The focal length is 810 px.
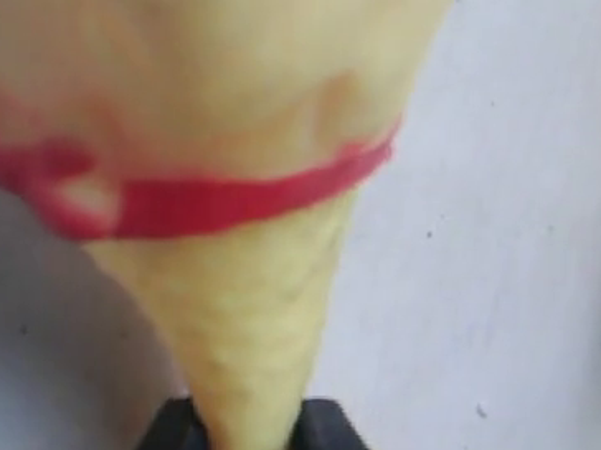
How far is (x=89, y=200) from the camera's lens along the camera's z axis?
0.288ft

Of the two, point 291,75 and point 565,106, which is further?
point 565,106

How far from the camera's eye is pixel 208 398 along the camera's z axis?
0.101 metres

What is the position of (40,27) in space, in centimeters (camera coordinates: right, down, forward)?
(-2.6, -2.0, 8.0)

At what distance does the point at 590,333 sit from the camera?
209mm

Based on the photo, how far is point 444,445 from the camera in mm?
189

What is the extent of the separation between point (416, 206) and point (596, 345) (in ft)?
0.245

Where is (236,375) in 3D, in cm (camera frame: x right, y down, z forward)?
(-0.8, 1.8, 9.9)

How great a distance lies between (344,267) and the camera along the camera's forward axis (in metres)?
0.162

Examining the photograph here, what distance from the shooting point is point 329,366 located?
0.165 m

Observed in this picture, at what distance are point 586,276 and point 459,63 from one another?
0.227 feet

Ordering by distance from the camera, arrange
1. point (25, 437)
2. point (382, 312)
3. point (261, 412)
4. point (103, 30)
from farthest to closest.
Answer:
1. point (382, 312)
2. point (25, 437)
3. point (261, 412)
4. point (103, 30)

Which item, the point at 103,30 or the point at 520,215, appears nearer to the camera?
the point at 103,30

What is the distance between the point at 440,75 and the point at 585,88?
0.043 metres

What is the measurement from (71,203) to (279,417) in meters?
0.038

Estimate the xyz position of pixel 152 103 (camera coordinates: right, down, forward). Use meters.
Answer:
(-0.015, -0.012, 0.081)

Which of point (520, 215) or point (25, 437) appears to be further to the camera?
point (520, 215)

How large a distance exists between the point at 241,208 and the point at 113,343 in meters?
0.060

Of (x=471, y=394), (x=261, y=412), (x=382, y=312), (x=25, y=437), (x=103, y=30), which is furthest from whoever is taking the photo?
(x=471, y=394)

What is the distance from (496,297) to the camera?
0.187m

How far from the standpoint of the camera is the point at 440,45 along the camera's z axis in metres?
0.162

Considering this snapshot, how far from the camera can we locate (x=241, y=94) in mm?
81
